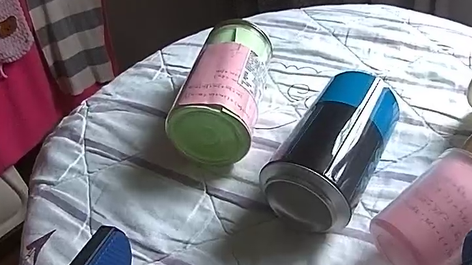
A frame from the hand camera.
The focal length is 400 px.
(1) Rotating the image by a half turn, which half holds the pink cup, right or left?
Solution: Left
(2) Which way, right or left, should the pink cup be pushed, as seen from the camera, to bring it to the middle of the picture?
Solution: Left
